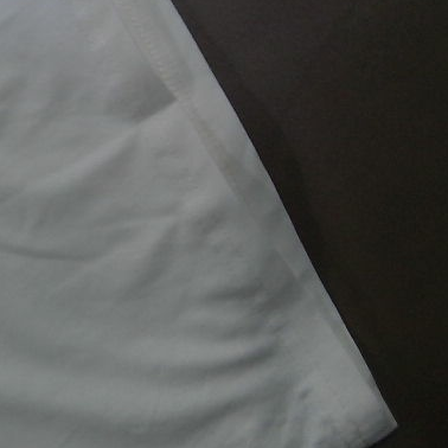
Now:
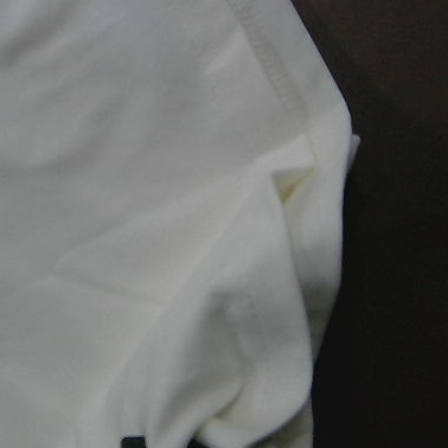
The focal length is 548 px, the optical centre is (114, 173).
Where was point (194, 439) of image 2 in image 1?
out of view
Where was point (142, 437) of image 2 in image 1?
out of view
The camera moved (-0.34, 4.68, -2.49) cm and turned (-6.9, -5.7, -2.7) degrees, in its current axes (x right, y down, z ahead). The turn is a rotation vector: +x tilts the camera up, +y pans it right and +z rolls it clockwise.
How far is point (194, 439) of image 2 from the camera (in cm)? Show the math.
In image 1: out of view, so can't triangulate
Depth by eye ≈ 16.4 cm
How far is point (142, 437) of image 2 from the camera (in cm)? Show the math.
In image 1: out of view, so can't triangulate
Depth by eye ≈ 16.4 cm
